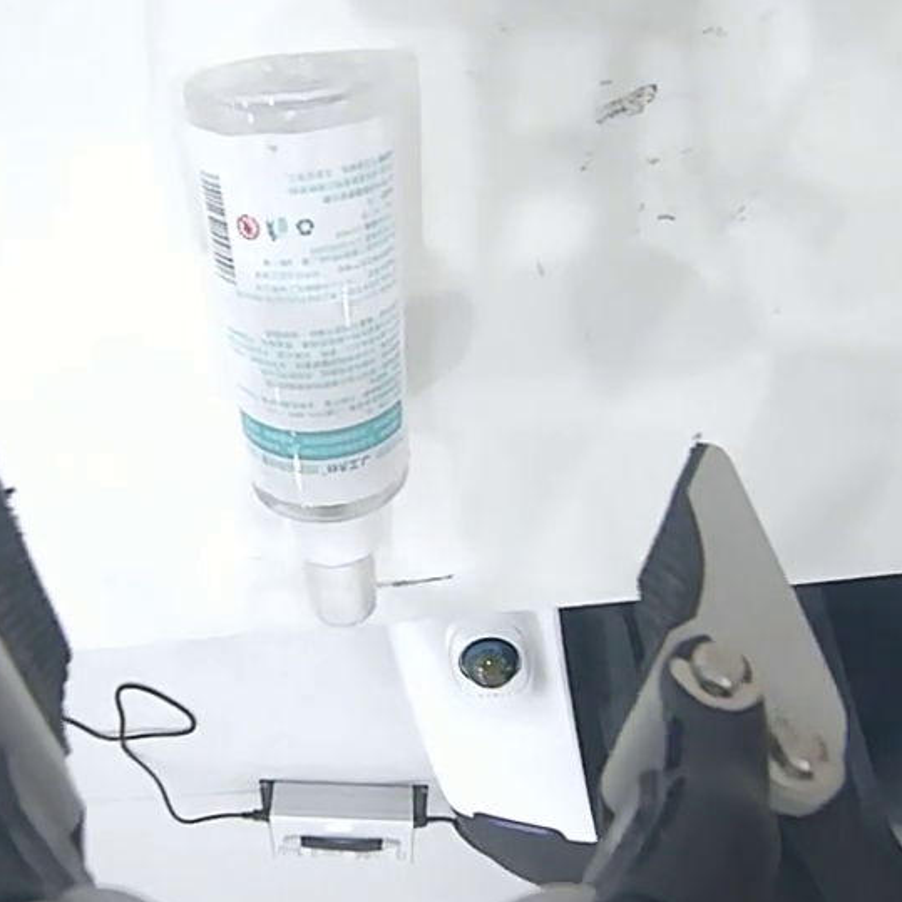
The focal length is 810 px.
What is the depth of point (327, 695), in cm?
124.9
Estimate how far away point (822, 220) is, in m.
0.177
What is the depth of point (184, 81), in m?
0.168
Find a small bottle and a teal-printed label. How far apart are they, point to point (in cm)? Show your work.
Small bottle: pixel (290, 141), depth ≈ 13.6 cm
Teal-printed label: pixel (342, 442), depth ≈ 17.2 cm
Gap in the image plane ≈ 5.2 cm
Depth gap = 17.2 - 13.6 = 3.6 cm
Distance = sqrt(gap in the image plane^2 + depth gap^2) = sqrt(5.2^2 + 3.6^2) = 6.3 cm
